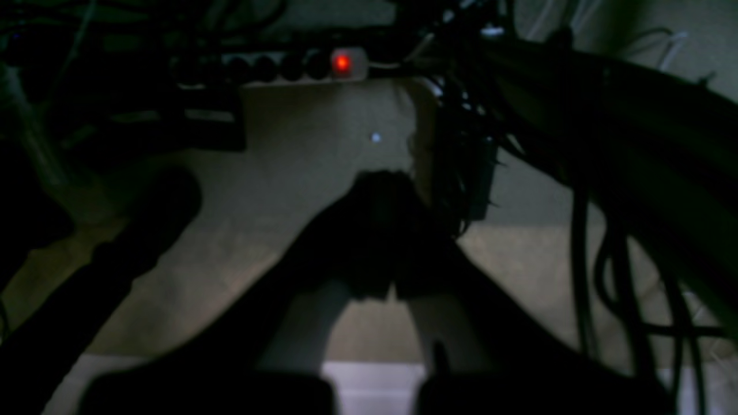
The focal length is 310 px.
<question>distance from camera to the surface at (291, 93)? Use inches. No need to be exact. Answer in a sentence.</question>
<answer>Measured from the camera, the surface at (291, 93) is 23 in away.</answer>
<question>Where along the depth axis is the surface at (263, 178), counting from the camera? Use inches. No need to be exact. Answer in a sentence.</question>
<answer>The distance from the camera to the surface at (263, 178) comes out to 27 in.</answer>
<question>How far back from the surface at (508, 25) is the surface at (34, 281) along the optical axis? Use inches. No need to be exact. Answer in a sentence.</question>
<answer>From the viewpoint, the surface at (34, 281) is farther than the surface at (508, 25) by approximately 18 in.</answer>
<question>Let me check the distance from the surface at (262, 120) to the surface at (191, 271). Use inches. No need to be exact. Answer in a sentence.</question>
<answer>Measured point to point, the surface at (262, 120) and the surface at (191, 271) are 20 in apart.</answer>
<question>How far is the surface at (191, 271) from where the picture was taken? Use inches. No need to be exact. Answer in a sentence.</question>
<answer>From the lens, the surface at (191, 271) is about 34 in away.</answer>
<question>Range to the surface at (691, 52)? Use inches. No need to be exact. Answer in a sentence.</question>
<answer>Looking through the camera, the surface at (691, 52) is about 20 in away.</answer>
